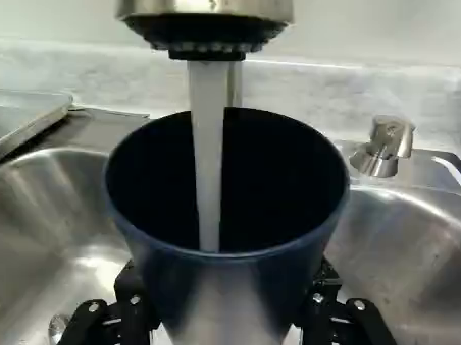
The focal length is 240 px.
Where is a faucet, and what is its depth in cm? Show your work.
Pixel: (376, 158)
Opposite edges: (369, 175), (402, 119)
Size in the image = sqrt((402 - 369)**2 + (175 - 119)**2) = 65 px
Actual size ~ 7.1 cm
Distance = focal length * actual size / size in the image = 240 * 7.1 / 65 = 26.2 cm
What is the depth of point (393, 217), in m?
0.275
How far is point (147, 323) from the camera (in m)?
0.113
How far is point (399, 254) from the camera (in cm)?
28.7
